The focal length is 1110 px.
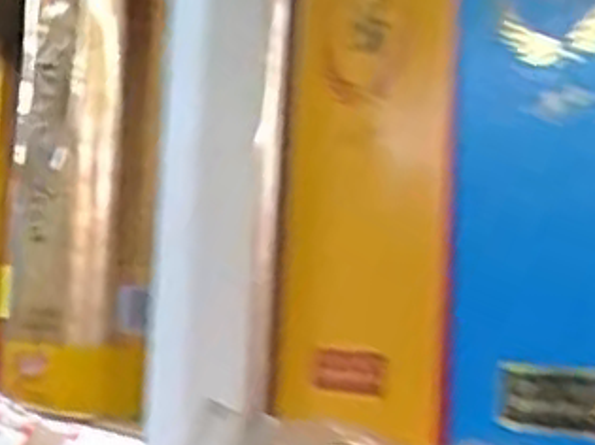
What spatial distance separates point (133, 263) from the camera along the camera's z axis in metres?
0.58

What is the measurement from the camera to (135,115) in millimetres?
612

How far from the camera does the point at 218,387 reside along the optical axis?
42.4 cm

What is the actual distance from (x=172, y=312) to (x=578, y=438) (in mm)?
179

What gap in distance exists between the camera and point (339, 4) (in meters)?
0.45

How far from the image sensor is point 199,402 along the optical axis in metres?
0.42

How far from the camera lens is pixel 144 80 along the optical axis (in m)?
0.60

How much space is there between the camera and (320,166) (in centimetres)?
47.6

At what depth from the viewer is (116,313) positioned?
582 mm

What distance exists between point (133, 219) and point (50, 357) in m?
0.09

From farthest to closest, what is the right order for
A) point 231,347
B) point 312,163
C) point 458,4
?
point 312,163
point 231,347
point 458,4

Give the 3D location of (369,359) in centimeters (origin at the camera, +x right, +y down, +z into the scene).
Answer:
(2.5, 4.8, 39.5)

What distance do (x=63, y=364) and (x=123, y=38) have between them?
7.27 inches

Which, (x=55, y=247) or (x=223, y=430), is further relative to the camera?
(x=55, y=247)

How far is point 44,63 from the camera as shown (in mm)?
634

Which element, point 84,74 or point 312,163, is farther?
point 84,74

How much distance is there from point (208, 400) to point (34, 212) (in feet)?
0.80

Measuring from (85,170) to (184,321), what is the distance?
18.4 cm

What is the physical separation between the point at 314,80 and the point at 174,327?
117 mm

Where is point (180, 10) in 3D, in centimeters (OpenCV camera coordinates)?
(-4.8, -8.7, 45.1)

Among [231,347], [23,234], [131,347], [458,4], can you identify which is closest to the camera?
[458,4]

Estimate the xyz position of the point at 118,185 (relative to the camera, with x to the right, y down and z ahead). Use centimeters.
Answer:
(-9.7, -2.0, 59.5)
